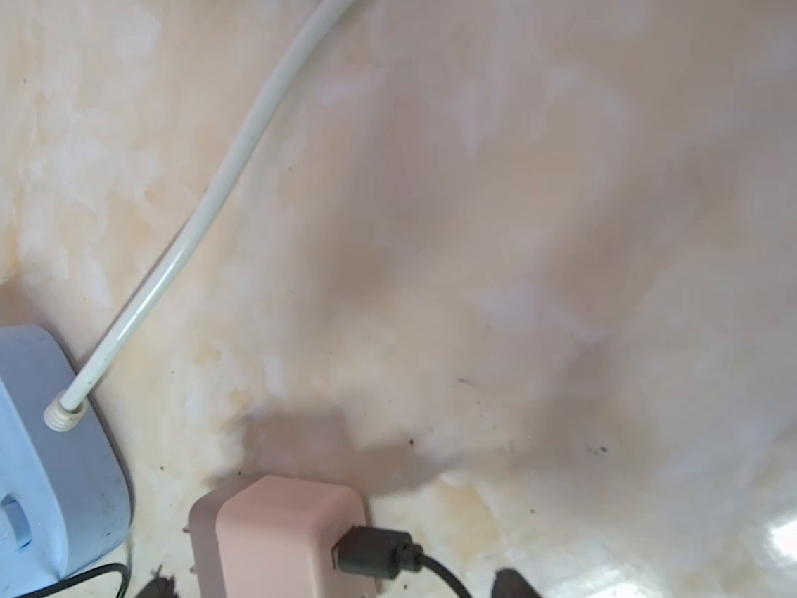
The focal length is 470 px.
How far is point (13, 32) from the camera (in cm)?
18.6
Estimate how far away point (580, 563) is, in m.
0.112
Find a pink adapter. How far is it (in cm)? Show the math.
Position in the image: (285, 569)
Edges: (190, 537), (377, 596)
Apparent span = sqrt((377 - 190)**2 + (596 - 537)**2) = 196 px
Real span ~ 5.5 cm
Distance from the camera = focal length * real span / apparent span = 470 * 5.5 / 196 = 13.2 cm
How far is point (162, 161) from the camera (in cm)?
15.8
